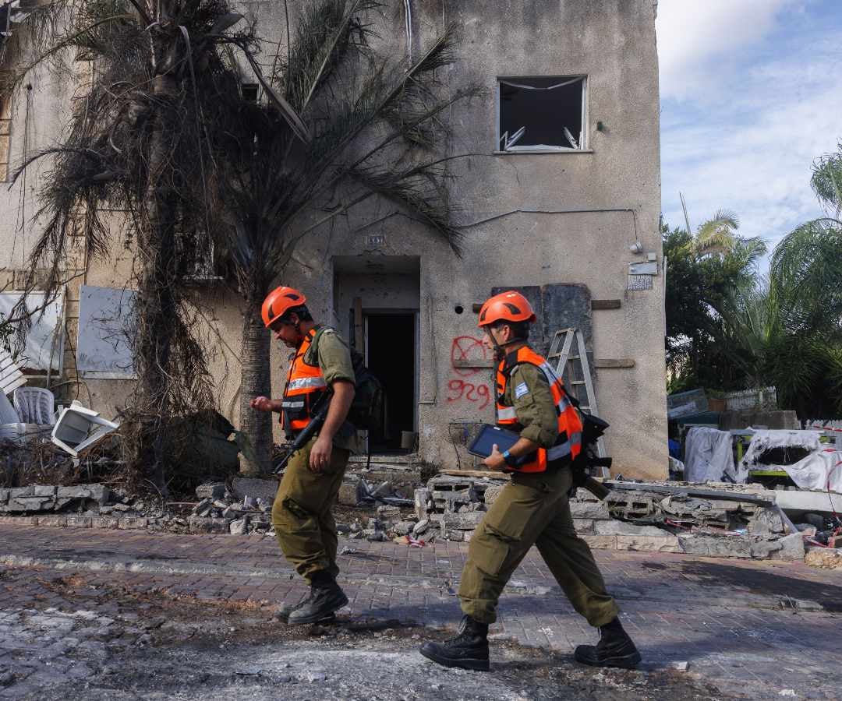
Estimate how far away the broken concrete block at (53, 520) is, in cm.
745.7
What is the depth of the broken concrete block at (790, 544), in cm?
756.2
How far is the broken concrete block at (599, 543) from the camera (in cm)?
758.2
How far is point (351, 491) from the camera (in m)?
9.008
